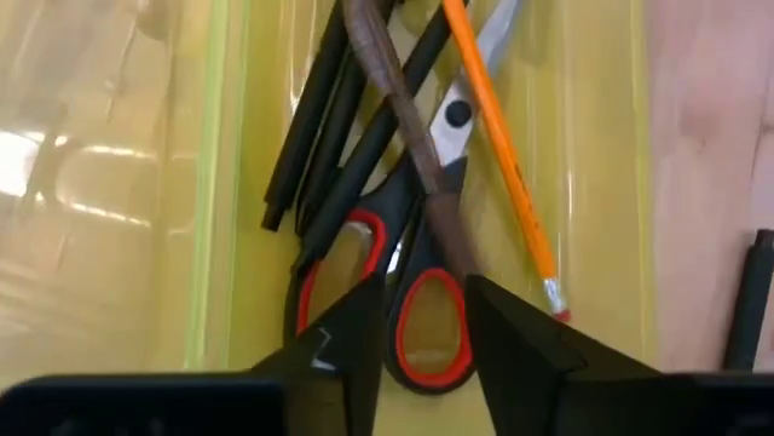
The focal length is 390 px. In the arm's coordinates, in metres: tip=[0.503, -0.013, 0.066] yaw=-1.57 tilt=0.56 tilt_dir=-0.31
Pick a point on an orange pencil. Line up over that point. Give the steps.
Orange pencil: at (502, 158)
Going straight down, the gripper lands at: (401, 292)
Offset right in the picture ≈ 0.039 m
Offset up in the picture ≈ 0.051 m
Picture right, in the arm's axes = (cos(yaw), sin(yaw)) = (cos(-1.57), sin(-1.57)) = (0.001, -1.000)
Picture up, in the arm's axes = (-sin(yaw), cos(yaw)) = (1.000, 0.001)
Move = offset right · picture right + offset up · picture up = 0.039 · (0.001, -1.000) + 0.051 · (1.000, 0.001) = (0.051, -0.039) m
Goal = tip + move = (0.503, -0.013) + (0.051, -0.039) = (0.554, -0.052) m
Distance to move = √(0.051² + (-0.039)²) = 0.064 m
Already lined up (within 0.02 m)? 0.064 ≥ 0.02, so no
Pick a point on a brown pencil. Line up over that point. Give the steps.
Brown pencil: at (397, 108)
Going straight down, the gripper lands at: (401, 292)
Offset right in the picture ≈ -0.004 m
Offset up in the picture ≈ 0.066 m
Picture right, in the arm's axes = (cos(yaw), sin(yaw)) = (cos(-1.57), sin(-1.57)) = (0.001, -1.000)
Picture up, in the arm's axes = (-sin(yaw), cos(yaw)) = (1.000, 0.001)
Move = offset right · picture right + offset up · picture up = -0.004 · (0.001, -1.000) + 0.066 · (1.000, 0.001) = (0.066, 0.004) m
Goal = tip + move = (0.503, -0.013) + (0.066, 0.004) = (0.569, -0.009) m
Distance to move = √(0.066² + 0.004²) = 0.066 m
Already lined up (within 0.02 m)? 0.066 ≥ 0.02, so no
